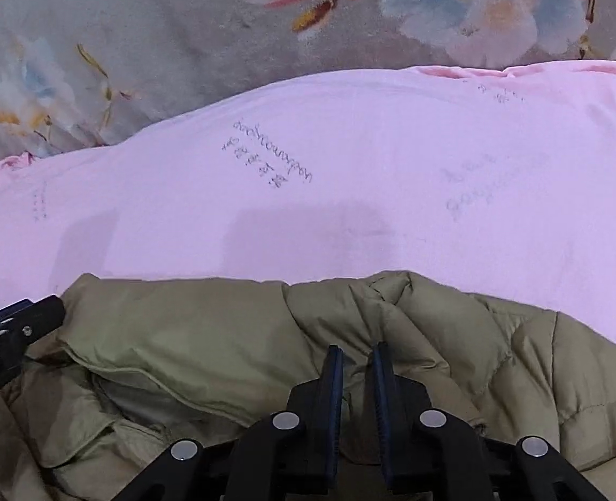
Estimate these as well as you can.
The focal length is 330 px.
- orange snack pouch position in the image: Not in the image
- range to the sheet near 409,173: 7.5 in
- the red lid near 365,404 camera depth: No red lid visible
